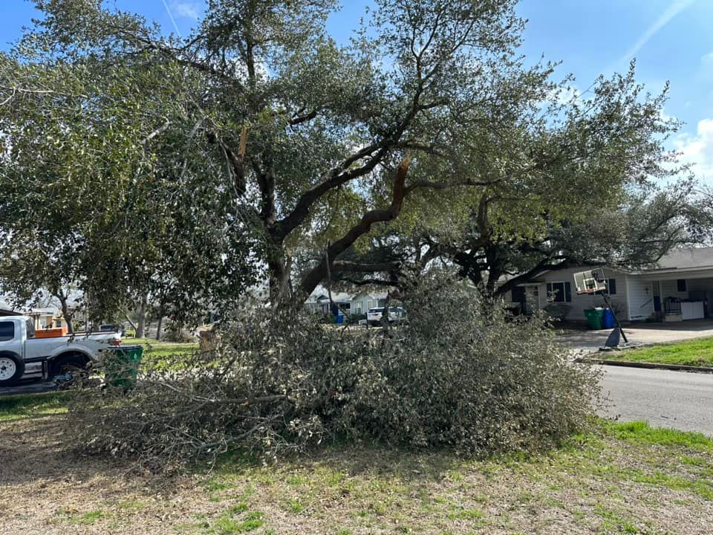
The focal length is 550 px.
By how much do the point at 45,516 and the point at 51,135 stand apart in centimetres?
347

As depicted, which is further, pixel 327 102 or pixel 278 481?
pixel 327 102

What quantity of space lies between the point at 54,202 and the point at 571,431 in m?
6.29

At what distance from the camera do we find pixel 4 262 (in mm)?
8094

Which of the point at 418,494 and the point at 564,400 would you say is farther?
the point at 564,400

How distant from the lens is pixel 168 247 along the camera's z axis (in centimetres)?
651

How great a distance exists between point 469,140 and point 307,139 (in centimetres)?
315

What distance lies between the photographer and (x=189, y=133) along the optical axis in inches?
269

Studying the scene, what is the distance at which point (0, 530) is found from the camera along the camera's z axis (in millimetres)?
4195

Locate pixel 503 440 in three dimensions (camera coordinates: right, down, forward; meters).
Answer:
(1.55, 1.82, 5.81)

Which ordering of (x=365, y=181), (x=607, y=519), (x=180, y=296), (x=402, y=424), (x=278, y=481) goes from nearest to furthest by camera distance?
(x=607, y=519)
(x=278, y=481)
(x=402, y=424)
(x=180, y=296)
(x=365, y=181)

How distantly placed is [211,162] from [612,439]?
5914 millimetres

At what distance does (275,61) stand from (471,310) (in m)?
6.87

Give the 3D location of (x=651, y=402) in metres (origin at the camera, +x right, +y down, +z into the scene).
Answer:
(4.84, 2.21, 9.02)

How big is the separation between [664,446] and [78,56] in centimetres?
1064

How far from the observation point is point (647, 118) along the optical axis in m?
10.6

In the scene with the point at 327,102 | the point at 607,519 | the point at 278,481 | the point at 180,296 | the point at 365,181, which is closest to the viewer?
the point at 607,519

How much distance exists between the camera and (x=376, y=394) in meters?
6.17

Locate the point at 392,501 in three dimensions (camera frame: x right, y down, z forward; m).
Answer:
(0.30, 1.95, 4.59)

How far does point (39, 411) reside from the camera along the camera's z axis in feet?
32.3

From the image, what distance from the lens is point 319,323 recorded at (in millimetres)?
7496

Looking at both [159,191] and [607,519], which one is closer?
[607,519]

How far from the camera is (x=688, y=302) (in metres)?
28.5
